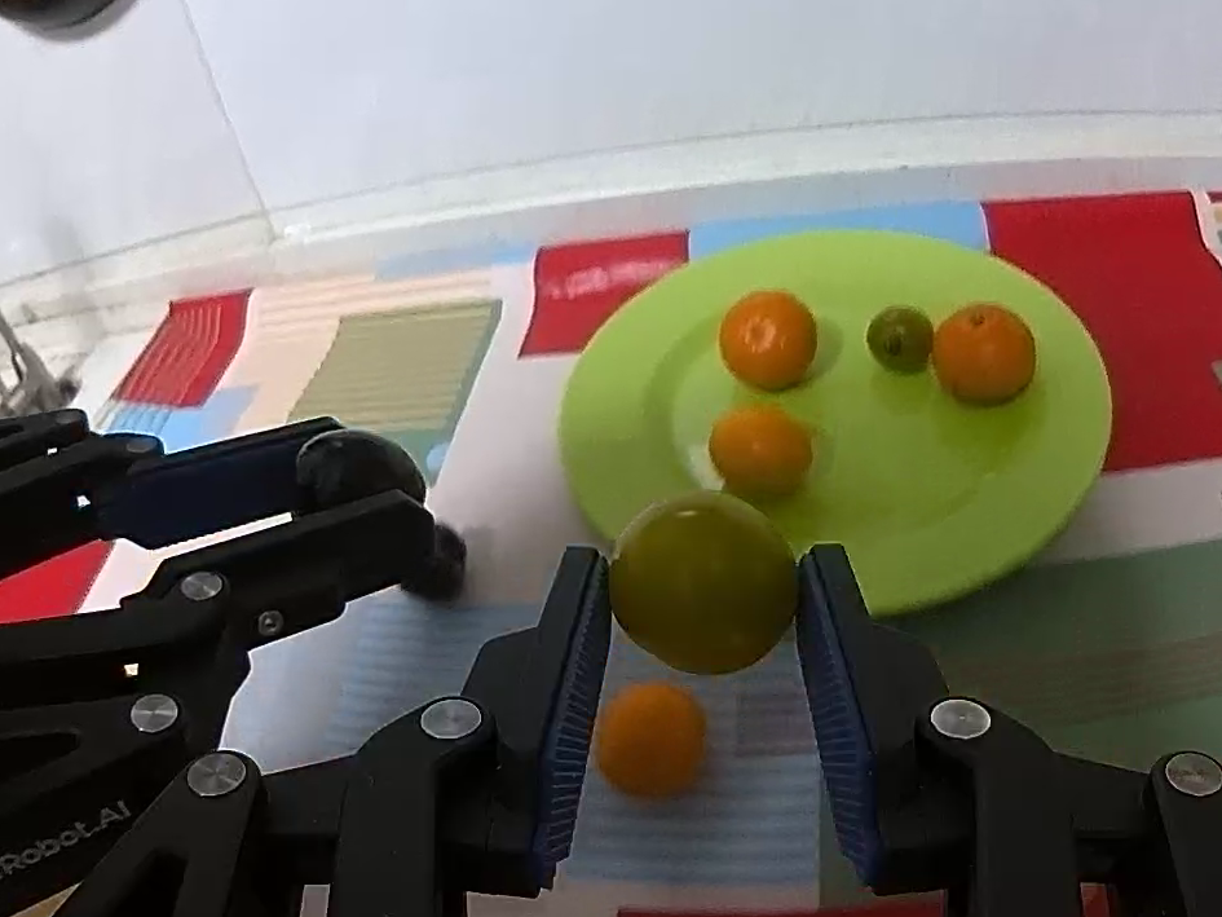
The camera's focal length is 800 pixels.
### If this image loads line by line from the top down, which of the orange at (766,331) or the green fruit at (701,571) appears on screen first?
the orange

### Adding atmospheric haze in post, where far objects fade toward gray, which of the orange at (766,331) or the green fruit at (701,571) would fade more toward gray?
the orange

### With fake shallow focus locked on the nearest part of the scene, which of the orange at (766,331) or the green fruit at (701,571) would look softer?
the orange

